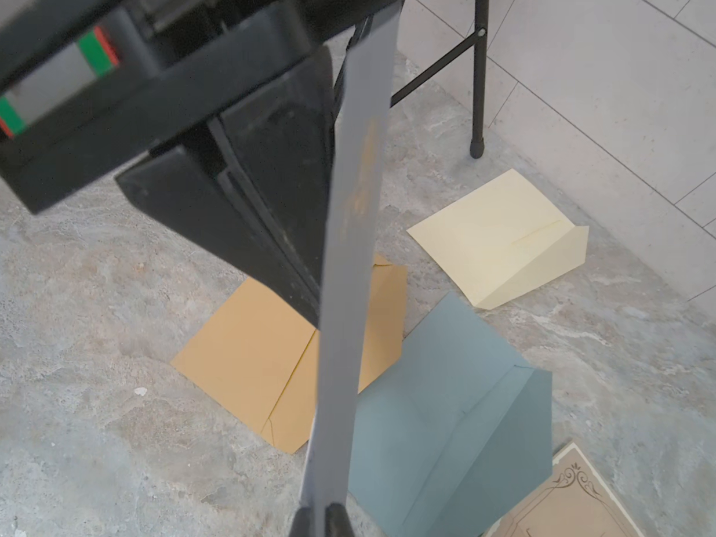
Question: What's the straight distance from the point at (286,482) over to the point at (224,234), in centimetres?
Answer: approx. 24.8 centimetres

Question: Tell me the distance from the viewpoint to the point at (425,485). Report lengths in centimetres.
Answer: approx. 32.1 centimetres

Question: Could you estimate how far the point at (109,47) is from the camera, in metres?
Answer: approx. 0.073 metres

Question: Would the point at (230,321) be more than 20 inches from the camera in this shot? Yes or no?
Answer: no

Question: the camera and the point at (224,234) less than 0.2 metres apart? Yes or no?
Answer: yes

